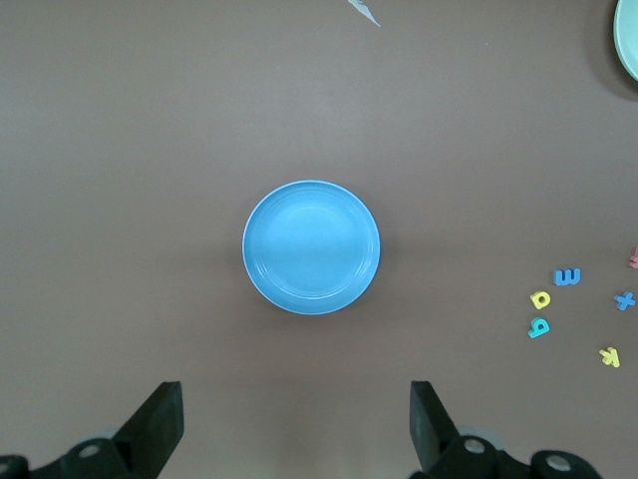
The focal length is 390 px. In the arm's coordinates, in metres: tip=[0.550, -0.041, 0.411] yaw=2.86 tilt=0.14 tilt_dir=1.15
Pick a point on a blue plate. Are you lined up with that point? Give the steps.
Blue plate: at (311, 234)
Where the gripper would land: (319, 223)
Error right in the picture ≈ -0.012 m
Error up in the picture ≈ -0.015 m
Picture right, in the arm's axes = (cos(yaw), sin(yaw)) = (cos(2.86), sin(2.86)) = (-0.961, 0.278)
Picture up, in the arm's axes = (-sin(yaw), cos(yaw)) = (-0.278, -0.961)
Move = error right × picture right + error up × picture up = -0.012 × (-0.961, 0.278) + (-0.015) × (-0.278, -0.961) = (0.016, 0.011) m
Goal = tip + move = (0.550, -0.041) + (0.016, 0.011) = (0.566, -0.030) m
Distance to move = √(0.016² + 0.011²) = 0.019 m
Lined up (within 0.02 m)? 0.019 < 0.02, so yes
